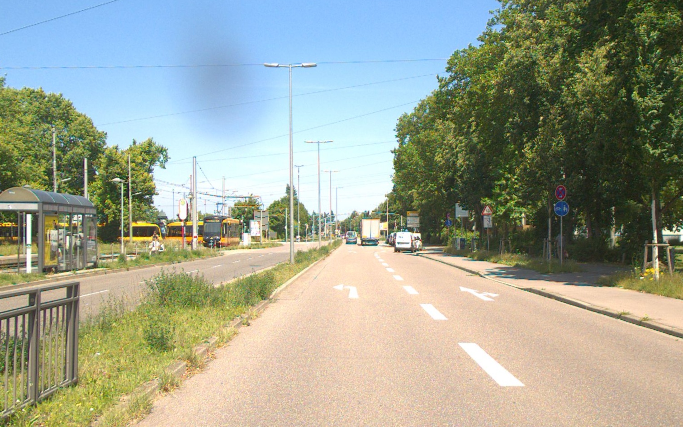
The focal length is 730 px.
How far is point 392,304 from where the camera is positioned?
16.2 m

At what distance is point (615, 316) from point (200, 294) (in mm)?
8145

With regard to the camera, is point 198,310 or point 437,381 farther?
point 198,310

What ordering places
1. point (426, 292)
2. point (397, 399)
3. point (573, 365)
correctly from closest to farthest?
1. point (397, 399)
2. point (573, 365)
3. point (426, 292)

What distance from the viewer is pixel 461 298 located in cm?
1824

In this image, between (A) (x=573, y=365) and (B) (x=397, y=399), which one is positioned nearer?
(B) (x=397, y=399)

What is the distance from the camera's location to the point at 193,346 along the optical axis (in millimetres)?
8377

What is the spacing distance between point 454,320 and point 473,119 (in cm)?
4579

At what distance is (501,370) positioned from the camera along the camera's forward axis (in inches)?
324

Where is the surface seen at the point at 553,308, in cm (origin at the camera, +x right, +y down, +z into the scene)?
(468, 199, 1601)

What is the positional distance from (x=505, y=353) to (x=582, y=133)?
89.8 feet

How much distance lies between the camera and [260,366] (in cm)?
843

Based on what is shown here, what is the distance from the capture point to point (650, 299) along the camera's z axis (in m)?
16.7

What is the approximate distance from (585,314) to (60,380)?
36.7ft

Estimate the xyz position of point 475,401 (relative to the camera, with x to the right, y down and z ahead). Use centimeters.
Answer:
(125, 167, 676)

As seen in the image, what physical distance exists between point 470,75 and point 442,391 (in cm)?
4691

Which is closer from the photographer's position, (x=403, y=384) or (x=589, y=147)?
(x=403, y=384)

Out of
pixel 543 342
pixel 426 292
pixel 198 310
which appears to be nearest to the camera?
pixel 543 342

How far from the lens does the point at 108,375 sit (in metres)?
6.51

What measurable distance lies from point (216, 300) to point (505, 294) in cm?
906

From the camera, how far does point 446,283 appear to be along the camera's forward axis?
23762mm

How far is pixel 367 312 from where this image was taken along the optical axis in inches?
574

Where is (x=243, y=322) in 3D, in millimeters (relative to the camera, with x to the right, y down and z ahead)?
(-1628, 1731, 12122)
